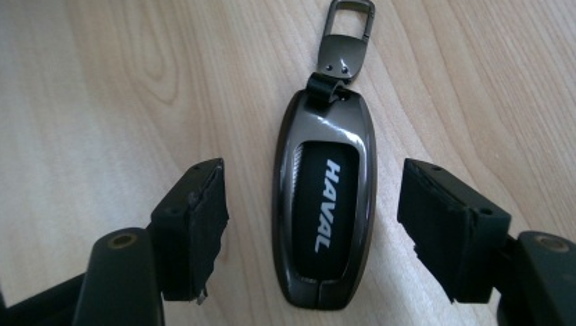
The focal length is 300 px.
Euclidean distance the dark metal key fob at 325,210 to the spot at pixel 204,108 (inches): 2.9
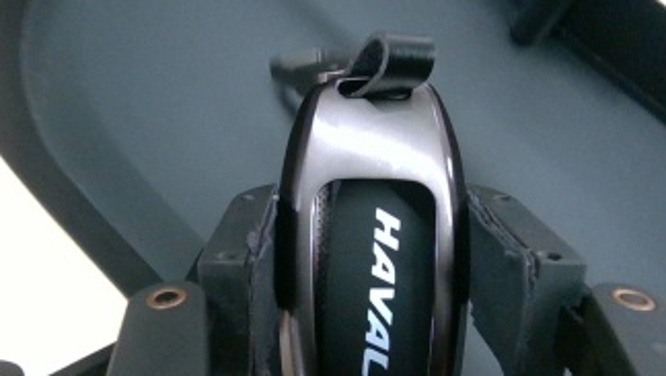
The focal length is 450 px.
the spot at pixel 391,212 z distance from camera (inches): 3.4
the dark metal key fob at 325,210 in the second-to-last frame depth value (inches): 4.7
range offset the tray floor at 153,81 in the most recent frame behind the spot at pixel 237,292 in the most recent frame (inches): 3.3
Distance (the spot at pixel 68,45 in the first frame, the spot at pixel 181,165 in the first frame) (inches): 3.3
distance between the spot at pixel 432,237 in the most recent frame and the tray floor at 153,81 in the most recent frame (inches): 4.5
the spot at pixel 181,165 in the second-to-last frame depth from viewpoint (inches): 5.4
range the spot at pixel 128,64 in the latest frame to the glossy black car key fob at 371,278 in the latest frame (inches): 4.7
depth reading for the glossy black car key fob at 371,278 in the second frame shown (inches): 3.3
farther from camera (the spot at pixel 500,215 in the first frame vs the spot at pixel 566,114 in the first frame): spot at pixel 566,114 in the first frame
